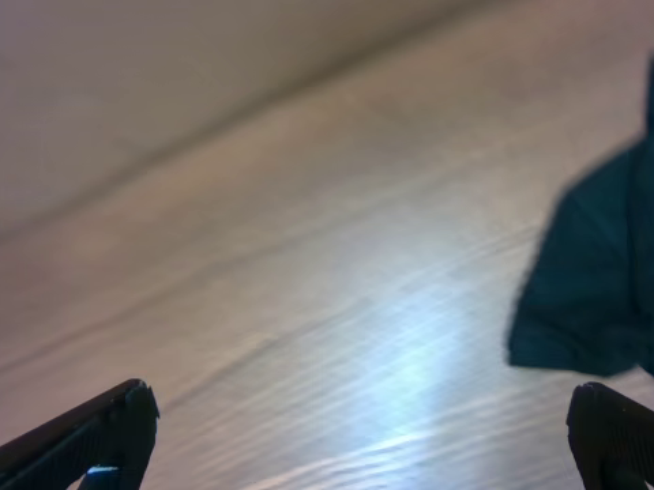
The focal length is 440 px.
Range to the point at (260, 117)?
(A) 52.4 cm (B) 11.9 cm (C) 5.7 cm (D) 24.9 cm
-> A
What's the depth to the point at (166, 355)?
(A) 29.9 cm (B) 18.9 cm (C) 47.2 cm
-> C
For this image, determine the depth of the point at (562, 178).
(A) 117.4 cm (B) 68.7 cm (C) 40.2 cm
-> C
